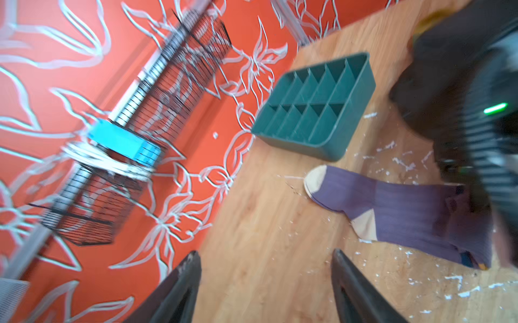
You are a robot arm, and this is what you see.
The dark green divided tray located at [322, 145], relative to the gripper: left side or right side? Right.
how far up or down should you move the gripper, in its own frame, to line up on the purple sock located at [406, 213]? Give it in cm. Down by 11.4 centimeters.
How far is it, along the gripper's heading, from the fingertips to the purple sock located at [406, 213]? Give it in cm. Around 15.2 centimeters.
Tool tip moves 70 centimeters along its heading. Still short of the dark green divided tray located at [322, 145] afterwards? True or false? False.
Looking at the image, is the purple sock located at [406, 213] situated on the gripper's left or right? Right.
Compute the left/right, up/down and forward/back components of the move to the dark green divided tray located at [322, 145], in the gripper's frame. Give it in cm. Right by 12.3 centimeters, then down by 5.8 centimeters, then forward by 27.0 centimeters.
